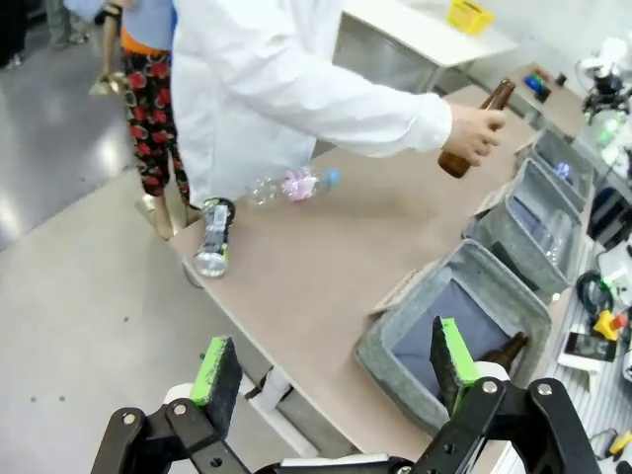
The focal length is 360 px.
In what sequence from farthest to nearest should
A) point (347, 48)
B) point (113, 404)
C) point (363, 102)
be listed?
point (347, 48), point (113, 404), point (363, 102)

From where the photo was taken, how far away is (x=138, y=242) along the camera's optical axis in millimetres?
1454

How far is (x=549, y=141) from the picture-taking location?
3.175 feet

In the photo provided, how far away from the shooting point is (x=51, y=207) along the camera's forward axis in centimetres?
143.4

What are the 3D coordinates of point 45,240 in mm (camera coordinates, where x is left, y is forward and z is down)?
(1254, 1328, -9)

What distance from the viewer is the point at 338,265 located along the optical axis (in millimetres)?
566

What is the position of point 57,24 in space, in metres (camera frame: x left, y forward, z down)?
(2.172, 2.016, -1.831)

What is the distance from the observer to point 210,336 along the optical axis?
1312 millimetres

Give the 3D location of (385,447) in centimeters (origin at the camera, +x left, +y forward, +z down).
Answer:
(-9.1, 41.5, 27.2)

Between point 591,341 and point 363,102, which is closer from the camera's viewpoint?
point 363,102

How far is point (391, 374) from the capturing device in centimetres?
41.4

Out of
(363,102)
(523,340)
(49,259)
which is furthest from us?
(49,259)

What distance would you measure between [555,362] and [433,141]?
0.65 meters

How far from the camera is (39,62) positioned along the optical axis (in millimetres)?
2111

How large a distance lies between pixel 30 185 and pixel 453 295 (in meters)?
2.02

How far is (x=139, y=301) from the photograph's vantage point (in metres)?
1.31

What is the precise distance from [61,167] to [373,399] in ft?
6.41

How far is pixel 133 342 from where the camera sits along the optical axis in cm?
121.2

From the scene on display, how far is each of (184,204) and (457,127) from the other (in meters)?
1.43

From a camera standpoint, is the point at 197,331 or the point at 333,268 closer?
the point at 333,268

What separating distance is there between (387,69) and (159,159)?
172.1 cm

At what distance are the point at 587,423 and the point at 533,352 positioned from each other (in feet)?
1.43
